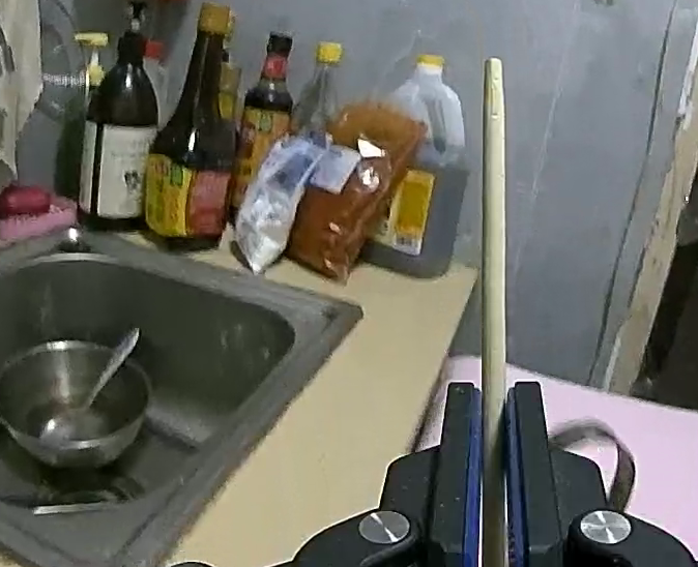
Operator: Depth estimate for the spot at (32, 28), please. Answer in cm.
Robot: Roughly 56 centimetres.
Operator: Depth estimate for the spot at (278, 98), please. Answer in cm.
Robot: Roughly 77 centimetres.
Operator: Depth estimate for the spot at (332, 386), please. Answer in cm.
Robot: Roughly 47 centimetres.
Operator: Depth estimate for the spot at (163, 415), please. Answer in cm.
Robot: Roughly 64 centimetres.
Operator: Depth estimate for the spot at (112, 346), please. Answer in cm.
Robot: Roughly 66 centimetres.
